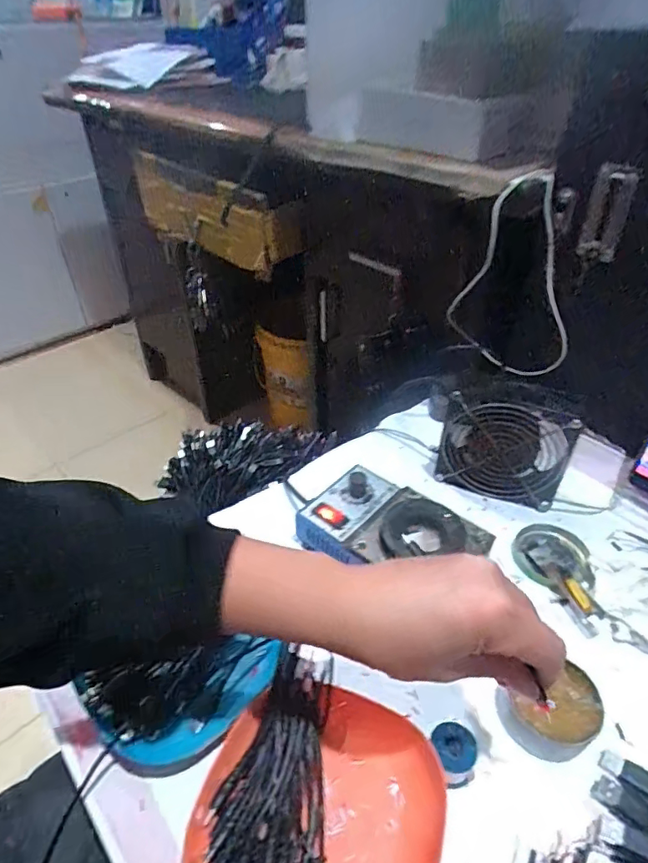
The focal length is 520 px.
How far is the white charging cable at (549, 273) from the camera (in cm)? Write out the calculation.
Opposite edges: (515, 177), (531, 378)
True size ~ 22.1 cm
Size in pixels = sqrt((531 - 515)**2 + (378 - 177)**2) = 202 px
Distance from the camera = focal length * true size / size in pixels = 520 * 22.1 / 202 = 56.9 cm
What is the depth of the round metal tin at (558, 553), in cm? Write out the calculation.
Opposite edges: (513, 539), (595, 581)
True size ~ 8.4 cm
Size in pixels = sqrt((595 - 513)**2 + (581 - 539)**2) = 92 px
Distance from the camera = focal length * true size / size in pixels = 520 * 8.4 / 92 = 47.5 cm
